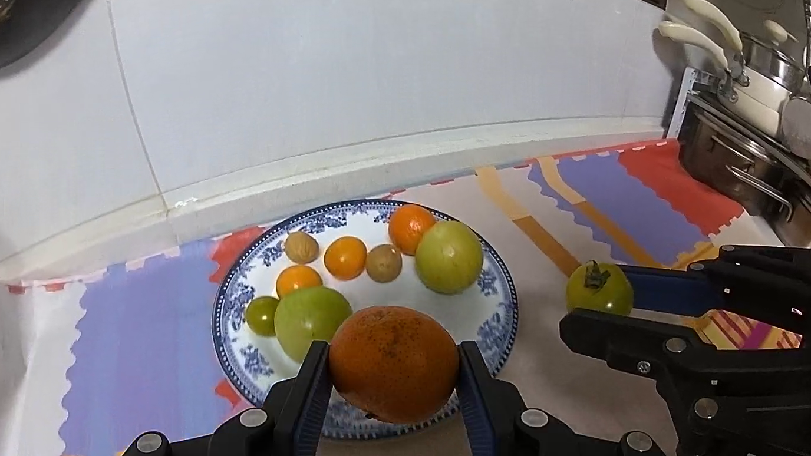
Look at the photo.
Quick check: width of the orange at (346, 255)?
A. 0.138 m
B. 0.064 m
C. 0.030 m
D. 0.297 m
C

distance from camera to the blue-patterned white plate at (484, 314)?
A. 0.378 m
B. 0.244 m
B

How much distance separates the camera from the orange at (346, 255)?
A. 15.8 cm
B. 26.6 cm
B

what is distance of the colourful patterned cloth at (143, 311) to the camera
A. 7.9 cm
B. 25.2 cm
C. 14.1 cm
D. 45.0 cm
B

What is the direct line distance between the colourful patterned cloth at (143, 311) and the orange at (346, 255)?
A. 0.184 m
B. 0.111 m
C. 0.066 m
A

